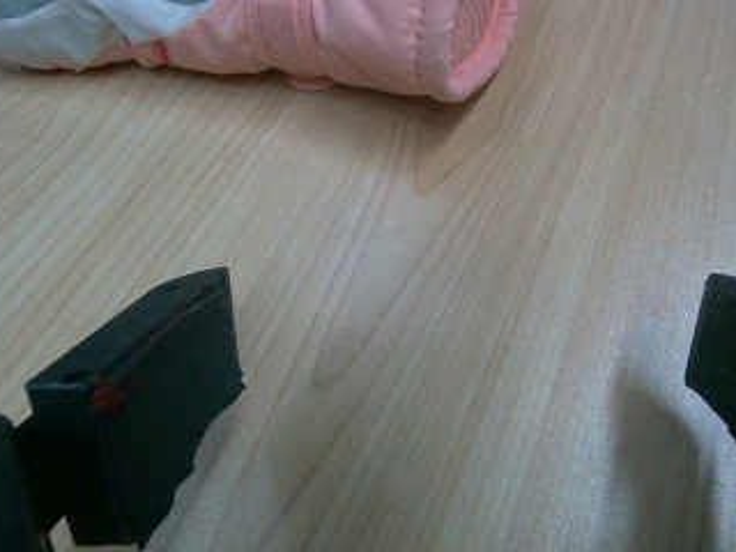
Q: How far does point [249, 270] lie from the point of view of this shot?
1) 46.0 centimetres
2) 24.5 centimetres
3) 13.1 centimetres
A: 3
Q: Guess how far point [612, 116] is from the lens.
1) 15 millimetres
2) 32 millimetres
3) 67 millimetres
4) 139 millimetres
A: 4
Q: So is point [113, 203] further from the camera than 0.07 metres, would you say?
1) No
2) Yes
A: 2
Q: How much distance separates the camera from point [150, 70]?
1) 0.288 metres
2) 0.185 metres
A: 2
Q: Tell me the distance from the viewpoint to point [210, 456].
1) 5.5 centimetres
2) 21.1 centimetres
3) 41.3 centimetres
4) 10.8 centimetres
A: 4
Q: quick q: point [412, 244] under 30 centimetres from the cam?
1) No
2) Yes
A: 2
